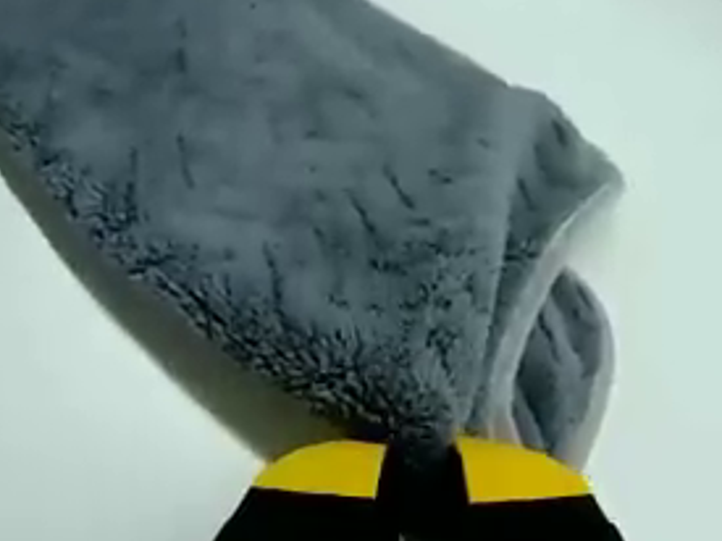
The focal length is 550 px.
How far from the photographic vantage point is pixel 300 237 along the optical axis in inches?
5.60

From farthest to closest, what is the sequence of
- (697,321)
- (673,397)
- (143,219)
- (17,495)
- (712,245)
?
(712,245)
(697,321)
(673,397)
(143,219)
(17,495)

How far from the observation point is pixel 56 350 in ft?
0.401

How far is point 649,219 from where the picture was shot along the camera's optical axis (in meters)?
0.224

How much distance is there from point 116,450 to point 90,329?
32 mm

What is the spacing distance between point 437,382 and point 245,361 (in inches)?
1.71

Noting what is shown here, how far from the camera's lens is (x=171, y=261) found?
13.2cm

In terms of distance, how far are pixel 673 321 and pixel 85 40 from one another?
240mm

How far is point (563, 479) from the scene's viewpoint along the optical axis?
92 mm

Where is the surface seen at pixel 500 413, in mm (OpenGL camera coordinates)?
(31, -34, -122)

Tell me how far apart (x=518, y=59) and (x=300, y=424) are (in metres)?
0.236

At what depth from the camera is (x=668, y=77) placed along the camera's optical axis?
34.1 cm

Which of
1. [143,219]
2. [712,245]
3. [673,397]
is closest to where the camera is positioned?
[143,219]

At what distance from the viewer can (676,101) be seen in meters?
0.319

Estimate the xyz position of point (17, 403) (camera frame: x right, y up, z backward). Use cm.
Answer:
(-8.1, -3.4, -11.1)

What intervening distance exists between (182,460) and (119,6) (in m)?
0.163

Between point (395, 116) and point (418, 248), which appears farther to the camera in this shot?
point (395, 116)

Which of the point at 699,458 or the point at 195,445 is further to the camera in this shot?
the point at 699,458

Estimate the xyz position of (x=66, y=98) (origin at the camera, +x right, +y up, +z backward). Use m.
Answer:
(-0.093, 0.050, -0.150)

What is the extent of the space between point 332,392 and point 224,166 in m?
0.072

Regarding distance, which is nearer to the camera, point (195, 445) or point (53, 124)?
point (195, 445)

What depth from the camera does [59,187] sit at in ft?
0.455

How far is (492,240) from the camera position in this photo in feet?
0.485
